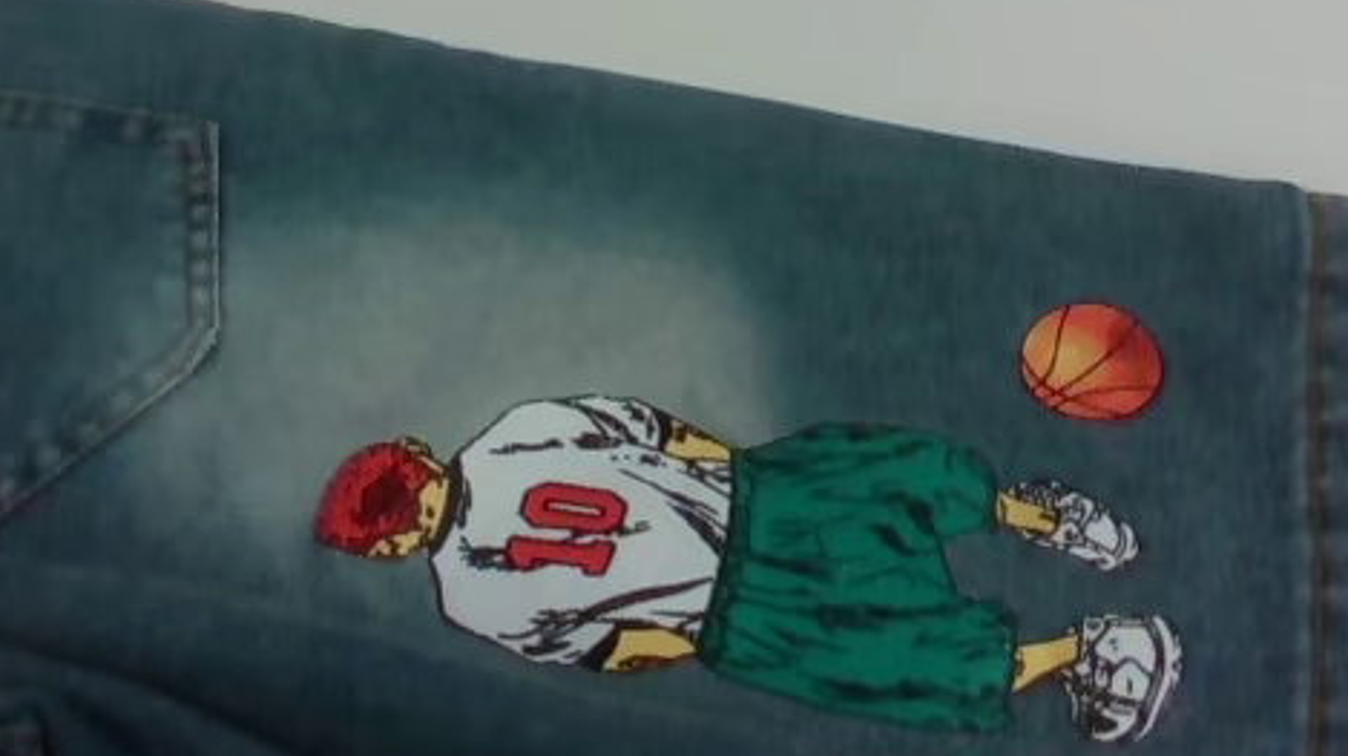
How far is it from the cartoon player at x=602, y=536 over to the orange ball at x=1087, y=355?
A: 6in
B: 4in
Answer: B
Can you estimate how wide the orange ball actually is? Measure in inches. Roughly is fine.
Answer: 1in
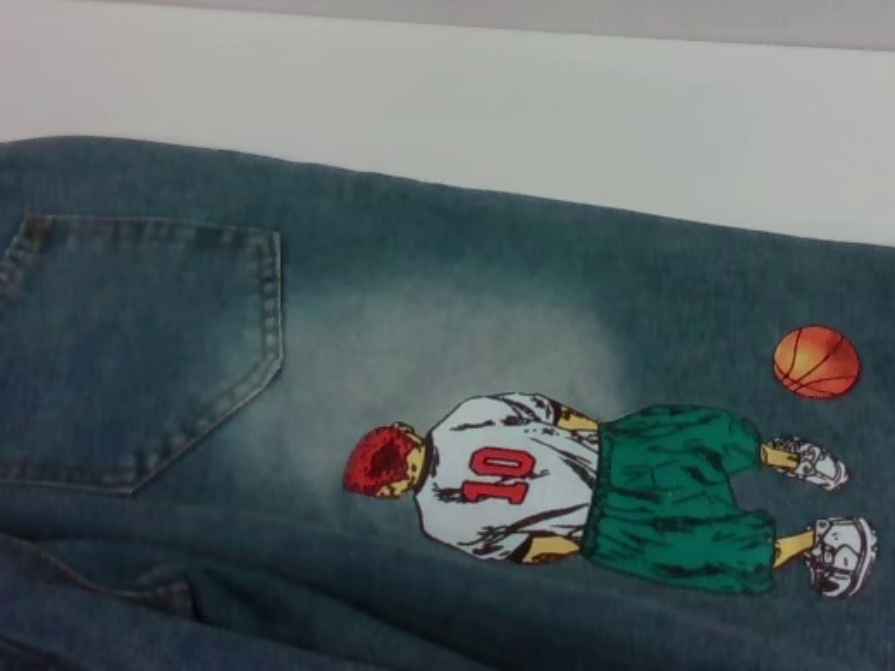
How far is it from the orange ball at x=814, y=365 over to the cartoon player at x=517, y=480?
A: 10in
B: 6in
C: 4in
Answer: C
